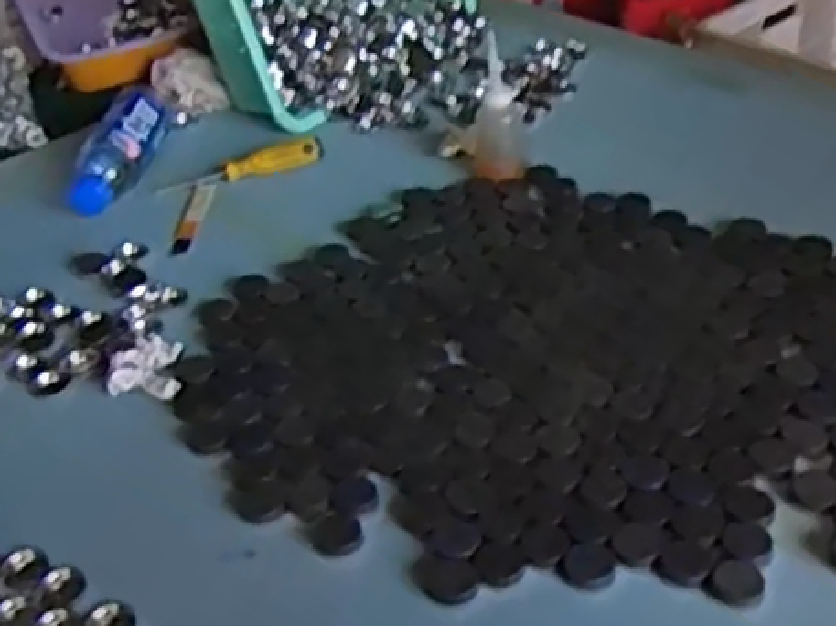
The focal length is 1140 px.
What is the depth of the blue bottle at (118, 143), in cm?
128.8
